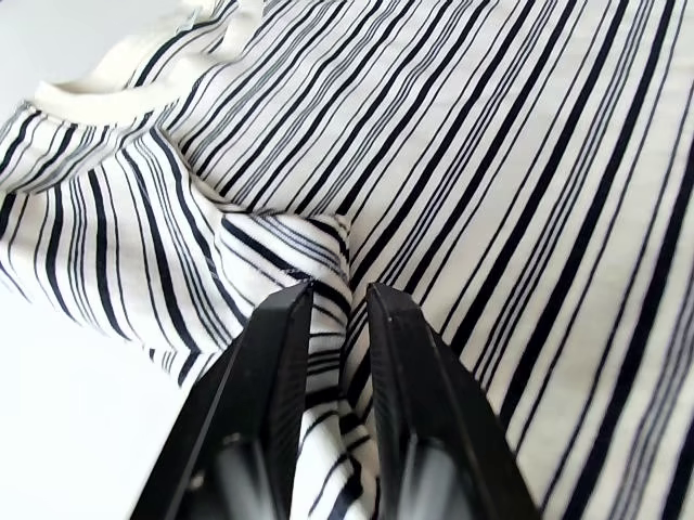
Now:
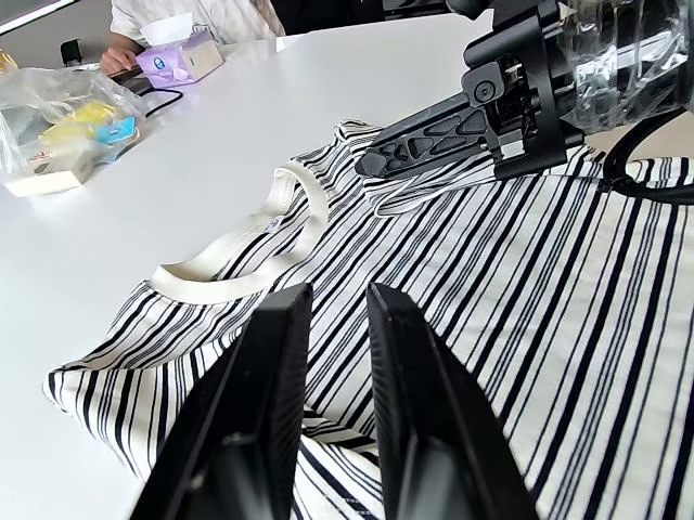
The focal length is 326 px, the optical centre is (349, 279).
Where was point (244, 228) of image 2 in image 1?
[153, 30]
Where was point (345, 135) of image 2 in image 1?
out of view
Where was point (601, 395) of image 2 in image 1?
[594, 144]
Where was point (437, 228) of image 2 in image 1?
[403, 6]
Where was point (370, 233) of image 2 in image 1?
[317, 22]
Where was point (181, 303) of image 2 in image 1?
[75, 125]
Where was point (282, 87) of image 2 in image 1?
out of view
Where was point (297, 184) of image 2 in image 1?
out of view
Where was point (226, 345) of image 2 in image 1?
[133, 155]
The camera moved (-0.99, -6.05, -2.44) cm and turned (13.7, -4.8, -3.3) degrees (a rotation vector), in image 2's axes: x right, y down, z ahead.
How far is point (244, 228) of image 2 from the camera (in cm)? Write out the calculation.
Match in image 1: (153, 30)
Lens distortion: small
Corrected for the turn = (153, 30) rotated by (-13.7, 4.8, 3.3) degrees = (221, 135)
Parallax in y = 135 - 228 = -93 px
Pixels from centre = 135 - 279 = -144 px
Depth = (focal length * move down - pixels from centre * move ahead) / parallax = (326 * (-6.05) - (-144) * (-2.44)) / (-93) = (-1972.3 - 351.36) / (-93) = -2323.66 / (-93) = 25.0 cm
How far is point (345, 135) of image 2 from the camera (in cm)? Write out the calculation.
Match in image 1: out of view, so can't triangulate
Depth by eye ≈ 30.7 cm
